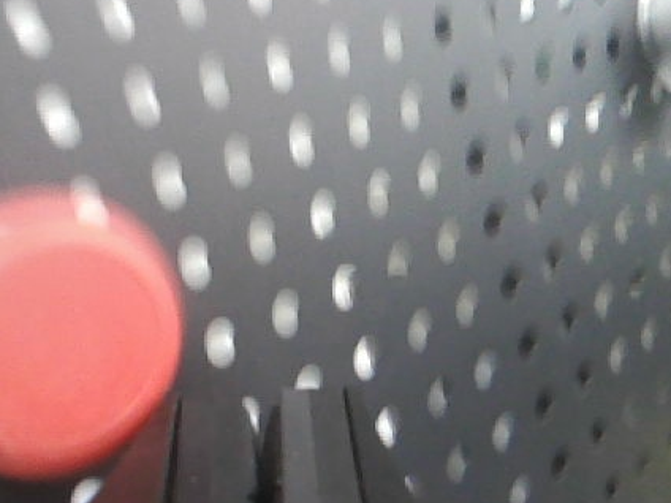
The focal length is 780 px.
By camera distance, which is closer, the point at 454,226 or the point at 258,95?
the point at 258,95

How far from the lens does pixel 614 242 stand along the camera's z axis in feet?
0.743

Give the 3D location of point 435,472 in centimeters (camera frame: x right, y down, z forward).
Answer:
(2.3, 5.1, 18.3)

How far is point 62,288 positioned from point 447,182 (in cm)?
10.2

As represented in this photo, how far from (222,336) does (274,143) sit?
40 millimetres

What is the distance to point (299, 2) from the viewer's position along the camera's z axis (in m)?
0.163

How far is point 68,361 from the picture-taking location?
11.3 cm

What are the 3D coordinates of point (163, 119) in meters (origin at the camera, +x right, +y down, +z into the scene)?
(-0.032, -0.025, 0.144)

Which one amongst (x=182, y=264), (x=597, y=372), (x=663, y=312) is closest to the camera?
(x=182, y=264)

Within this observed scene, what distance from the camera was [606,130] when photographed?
0.735 feet

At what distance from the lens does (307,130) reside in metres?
0.163

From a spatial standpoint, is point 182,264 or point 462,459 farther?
point 462,459

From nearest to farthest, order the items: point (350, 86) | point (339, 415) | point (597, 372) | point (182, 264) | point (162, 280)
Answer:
point (339, 415) → point (162, 280) → point (182, 264) → point (350, 86) → point (597, 372)

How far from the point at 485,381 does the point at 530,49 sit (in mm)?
85

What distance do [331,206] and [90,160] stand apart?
0.053m

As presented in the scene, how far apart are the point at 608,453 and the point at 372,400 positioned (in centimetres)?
8.6

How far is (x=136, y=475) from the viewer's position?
0.086 m

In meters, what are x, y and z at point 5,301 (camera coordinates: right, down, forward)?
(-0.047, 0.007, 0.109)

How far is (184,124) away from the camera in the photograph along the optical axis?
0.481ft

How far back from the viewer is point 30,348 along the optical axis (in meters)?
0.110

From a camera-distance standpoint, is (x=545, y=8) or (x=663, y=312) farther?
(x=663, y=312)

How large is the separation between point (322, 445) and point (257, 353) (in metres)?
0.062

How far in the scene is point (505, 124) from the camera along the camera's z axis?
0.200m
